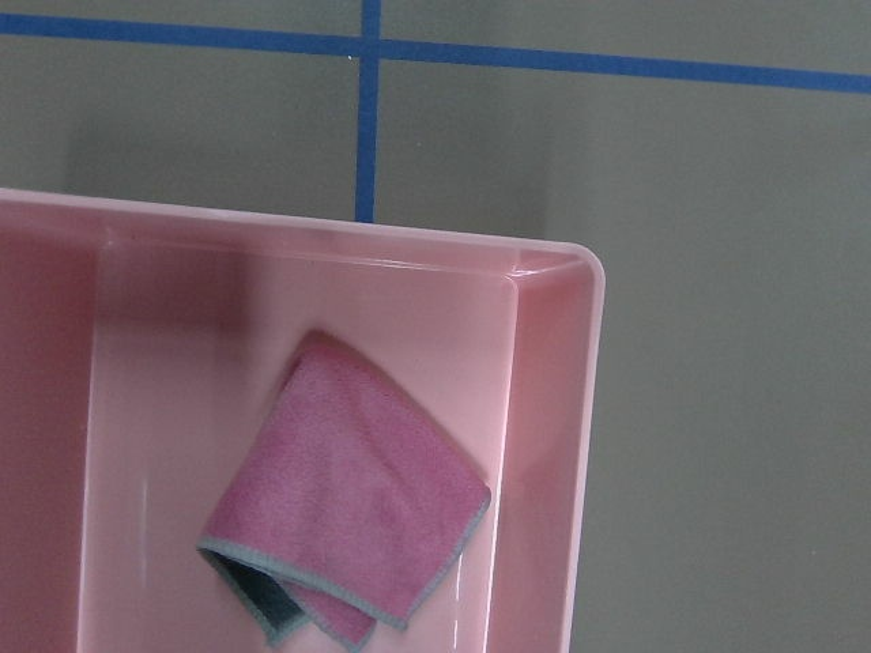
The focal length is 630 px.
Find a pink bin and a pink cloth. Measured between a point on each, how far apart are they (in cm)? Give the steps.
Pink bin: at (153, 319), depth ~ 32.9 cm
Pink cloth: at (351, 502), depth ~ 32.4 cm
Offset across the image ~ 14.1 cm
Depth offset = 32.9 - 32.4 = 0.5 cm
Distance = sqrt(offset across the image**2 + depth offset**2) = sqrt(14.1**2 + 0.5**2) = 14.1 cm
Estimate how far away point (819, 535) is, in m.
0.37
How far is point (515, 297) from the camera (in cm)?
34.6
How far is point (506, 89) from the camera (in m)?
0.34
